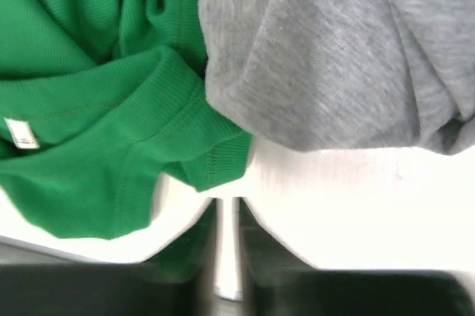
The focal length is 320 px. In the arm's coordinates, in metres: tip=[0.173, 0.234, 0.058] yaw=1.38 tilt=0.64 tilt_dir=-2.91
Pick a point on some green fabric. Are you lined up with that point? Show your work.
Green fabric: pixel (89, 45)
Going straight down, the gripper lands at: (253, 168)
Error right in the picture ~ -0.084 m
Error up in the picture ~ 0.070 m
Picture right, in the arm's axes = (cos(yaw), sin(yaw)) = (cos(1.38), sin(1.38)) = (0.190, 0.982)
Picture up, in the arm's axes = (-sin(yaw), cos(yaw)) = (-0.982, 0.190)
Move = error right * picture right + error up * picture up = -0.084 * (0.190, 0.982) + 0.070 * (-0.982, 0.190) = (-0.085, -0.069) m
New position = tip + move = (0.173, 0.234) + (-0.085, -0.069) = (0.088, 0.165) m
Length of the move = sqrt((-0.085)**2 + (-0.069)**2) = 0.109 m
Lined up (within 0.02 m)? 0.109 >= 0.02, so no
